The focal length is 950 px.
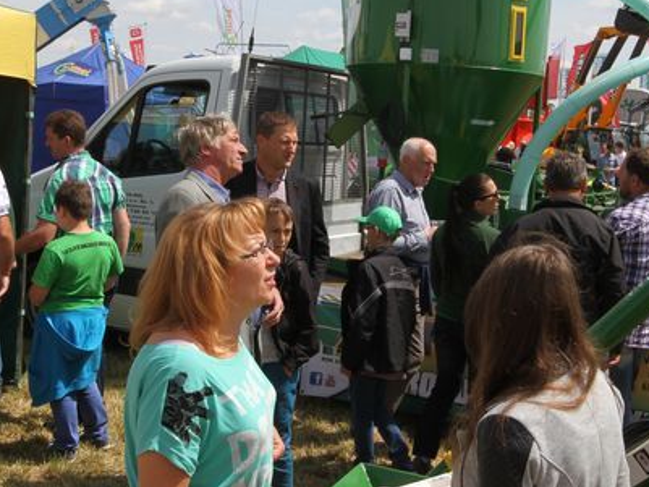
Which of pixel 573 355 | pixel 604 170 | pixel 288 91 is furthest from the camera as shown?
pixel 604 170

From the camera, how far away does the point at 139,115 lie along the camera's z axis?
6.89 meters

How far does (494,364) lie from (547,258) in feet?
0.73

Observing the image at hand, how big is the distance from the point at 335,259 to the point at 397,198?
1139mm

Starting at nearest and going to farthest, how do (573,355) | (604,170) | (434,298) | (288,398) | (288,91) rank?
(573,355), (288,398), (434,298), (288,91), (604,170)

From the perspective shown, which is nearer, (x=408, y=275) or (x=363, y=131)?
(x=408, y=275)

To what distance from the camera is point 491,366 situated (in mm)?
1767

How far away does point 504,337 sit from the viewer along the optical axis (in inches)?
69.4

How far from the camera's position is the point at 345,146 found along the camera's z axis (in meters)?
7.17

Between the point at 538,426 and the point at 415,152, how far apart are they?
3.81m

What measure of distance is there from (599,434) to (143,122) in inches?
220

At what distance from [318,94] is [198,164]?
10.5 ft

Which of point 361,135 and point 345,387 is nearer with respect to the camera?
point 345,387

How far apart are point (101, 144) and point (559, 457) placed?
19.3 feet

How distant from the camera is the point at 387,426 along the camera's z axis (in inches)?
185

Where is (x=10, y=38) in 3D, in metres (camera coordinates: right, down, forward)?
(-1.87, -1.23, 5.73)

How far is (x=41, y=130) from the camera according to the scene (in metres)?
14.8

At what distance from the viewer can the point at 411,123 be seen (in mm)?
6161

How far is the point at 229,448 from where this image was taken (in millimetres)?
1890

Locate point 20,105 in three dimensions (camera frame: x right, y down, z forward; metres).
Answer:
(-1.94, -0.88, 6.14)

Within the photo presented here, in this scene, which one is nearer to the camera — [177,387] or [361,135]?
[177,387]

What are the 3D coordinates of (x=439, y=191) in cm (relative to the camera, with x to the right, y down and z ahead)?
(77, -35, 632)

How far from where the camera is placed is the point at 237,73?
6.31 metres
